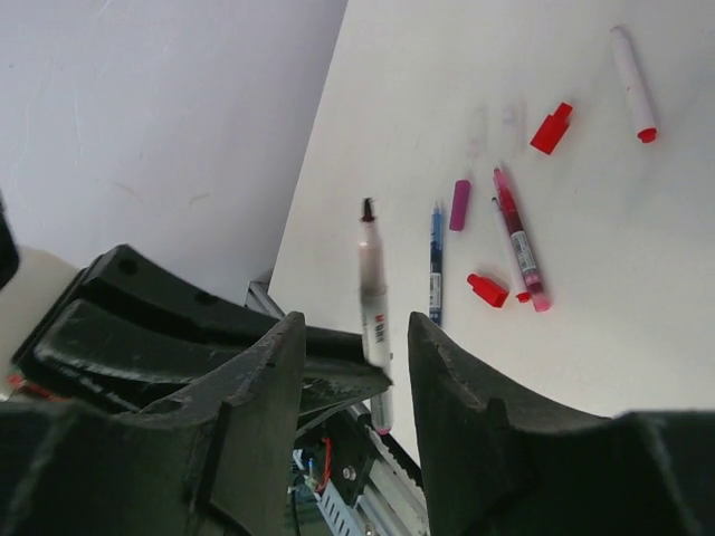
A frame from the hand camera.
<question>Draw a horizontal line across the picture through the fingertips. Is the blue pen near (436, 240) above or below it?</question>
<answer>above</answer>
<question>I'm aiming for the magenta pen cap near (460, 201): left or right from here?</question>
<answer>right</answer>
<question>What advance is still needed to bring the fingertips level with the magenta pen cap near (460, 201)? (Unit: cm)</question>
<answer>about 19.0 centimetres</answer>
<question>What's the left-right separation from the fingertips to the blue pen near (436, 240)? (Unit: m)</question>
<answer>0.069 metres to the right</answer>
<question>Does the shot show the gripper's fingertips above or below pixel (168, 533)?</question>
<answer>above</answer>
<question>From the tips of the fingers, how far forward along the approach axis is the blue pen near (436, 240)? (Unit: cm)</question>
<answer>about 17.7 centimetres</answer>
